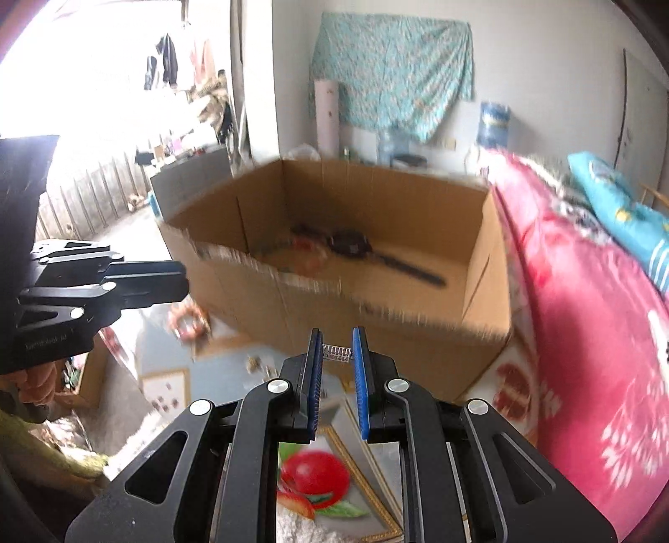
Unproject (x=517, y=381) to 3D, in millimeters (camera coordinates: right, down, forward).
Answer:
(169, 103, 190)

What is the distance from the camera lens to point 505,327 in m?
0.111

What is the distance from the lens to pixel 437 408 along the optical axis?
0.063m

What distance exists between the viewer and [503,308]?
12.3cm

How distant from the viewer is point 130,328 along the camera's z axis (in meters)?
0.239

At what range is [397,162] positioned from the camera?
5.513 feet

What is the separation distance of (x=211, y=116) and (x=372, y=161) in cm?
142.7

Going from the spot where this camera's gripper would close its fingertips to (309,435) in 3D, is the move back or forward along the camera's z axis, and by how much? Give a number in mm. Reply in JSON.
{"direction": "back", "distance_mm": 65}

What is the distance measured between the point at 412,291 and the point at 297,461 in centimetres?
21.5

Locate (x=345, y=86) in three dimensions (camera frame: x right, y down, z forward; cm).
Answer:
(2.9, -157.1, 173.3)

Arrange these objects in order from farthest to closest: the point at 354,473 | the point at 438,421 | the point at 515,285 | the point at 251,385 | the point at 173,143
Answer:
the point at 173,143 → the point at 515,285 → the point at 251,385 → the point at 354,473 → the point at 438,421

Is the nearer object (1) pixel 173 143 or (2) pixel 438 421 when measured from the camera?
(2) pixel 438 421

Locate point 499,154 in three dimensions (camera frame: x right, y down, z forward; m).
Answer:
(0.542, -0.413, 0.693)

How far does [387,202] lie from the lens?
32.4cm

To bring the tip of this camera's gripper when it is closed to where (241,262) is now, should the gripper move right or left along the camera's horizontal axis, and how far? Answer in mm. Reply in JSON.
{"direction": "left", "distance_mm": 68}

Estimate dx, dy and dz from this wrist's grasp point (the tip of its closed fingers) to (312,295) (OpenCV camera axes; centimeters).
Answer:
(-1.8, -2.4, 2.0)

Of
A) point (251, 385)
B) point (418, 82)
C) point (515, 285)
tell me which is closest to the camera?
point (251, 385)

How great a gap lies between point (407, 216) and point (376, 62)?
2.021 m

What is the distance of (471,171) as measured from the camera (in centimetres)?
175.9

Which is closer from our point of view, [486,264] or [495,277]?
[495,277]

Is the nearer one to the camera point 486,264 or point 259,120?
point 486,264

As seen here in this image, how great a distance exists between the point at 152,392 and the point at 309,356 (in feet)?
0.705

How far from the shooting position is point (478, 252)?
25.9 centimetres

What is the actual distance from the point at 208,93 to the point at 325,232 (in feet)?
6.998

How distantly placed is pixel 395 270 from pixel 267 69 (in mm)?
1854

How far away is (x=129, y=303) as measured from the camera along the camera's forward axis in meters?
0.102

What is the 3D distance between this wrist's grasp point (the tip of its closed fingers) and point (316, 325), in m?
0.044
